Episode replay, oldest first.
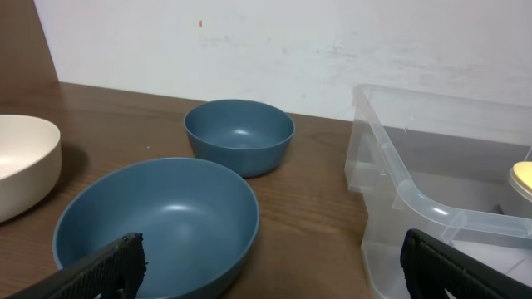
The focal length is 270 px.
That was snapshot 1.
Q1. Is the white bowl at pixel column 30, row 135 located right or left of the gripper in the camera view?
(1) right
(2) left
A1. 2

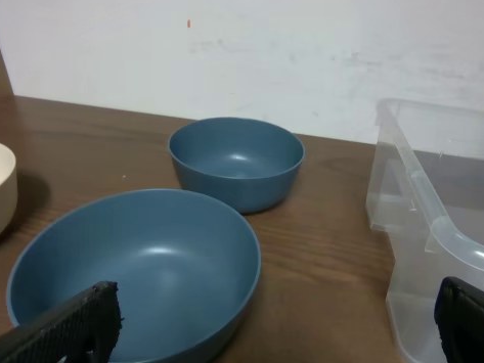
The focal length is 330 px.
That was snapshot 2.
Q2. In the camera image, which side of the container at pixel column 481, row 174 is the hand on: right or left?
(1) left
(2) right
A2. 1

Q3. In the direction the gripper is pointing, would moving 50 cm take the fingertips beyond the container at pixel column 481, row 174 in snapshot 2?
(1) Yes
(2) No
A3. 1

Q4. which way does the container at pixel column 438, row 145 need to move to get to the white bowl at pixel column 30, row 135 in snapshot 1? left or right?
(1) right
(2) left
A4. 2

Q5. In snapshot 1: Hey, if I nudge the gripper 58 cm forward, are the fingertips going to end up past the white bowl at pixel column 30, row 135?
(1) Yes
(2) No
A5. 1

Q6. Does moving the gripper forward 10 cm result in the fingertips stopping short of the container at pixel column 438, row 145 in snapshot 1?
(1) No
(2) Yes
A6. 2

